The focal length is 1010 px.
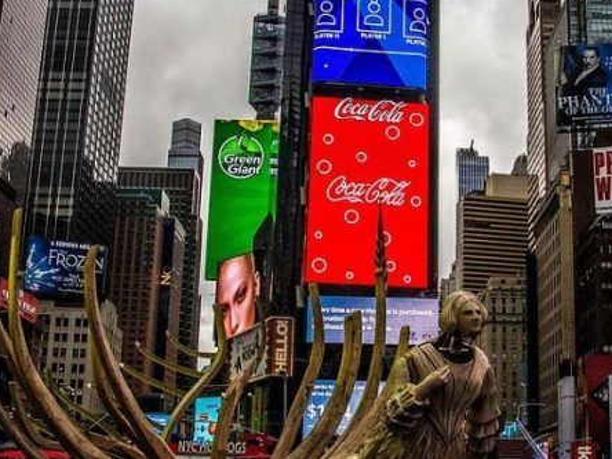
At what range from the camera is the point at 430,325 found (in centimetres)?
5570

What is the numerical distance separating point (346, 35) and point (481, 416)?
4266cm

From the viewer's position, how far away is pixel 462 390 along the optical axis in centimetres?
1478

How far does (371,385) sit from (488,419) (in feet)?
17.0

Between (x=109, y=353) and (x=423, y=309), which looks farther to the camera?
(x=423, y=309)

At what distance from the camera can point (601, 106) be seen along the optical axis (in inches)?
2611

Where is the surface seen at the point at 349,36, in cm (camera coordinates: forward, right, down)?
(5546, 243, -1070)

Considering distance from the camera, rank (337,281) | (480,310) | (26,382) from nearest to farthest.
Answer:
1. (480,310)
2. (26,382)
3. (337,281)

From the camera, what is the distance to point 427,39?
55.8 metres

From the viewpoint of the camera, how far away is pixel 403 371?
16.4m

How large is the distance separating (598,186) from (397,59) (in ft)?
57.0

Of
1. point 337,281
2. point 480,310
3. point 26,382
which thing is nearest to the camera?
point 480,310

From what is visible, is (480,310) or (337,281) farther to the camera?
(337,281)

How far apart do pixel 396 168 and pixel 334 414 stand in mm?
37019

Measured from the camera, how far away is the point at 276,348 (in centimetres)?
6076

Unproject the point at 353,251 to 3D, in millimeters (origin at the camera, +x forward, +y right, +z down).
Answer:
(55491, 2660, 1197)

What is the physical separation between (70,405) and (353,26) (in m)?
37.6

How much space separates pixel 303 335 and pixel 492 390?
50.1 metres

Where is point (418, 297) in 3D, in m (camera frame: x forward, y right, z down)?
(57.50, 6.47, 3.85)

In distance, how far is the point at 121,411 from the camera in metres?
18.8

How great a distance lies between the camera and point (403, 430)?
14.9 meters

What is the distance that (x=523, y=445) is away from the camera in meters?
72.4
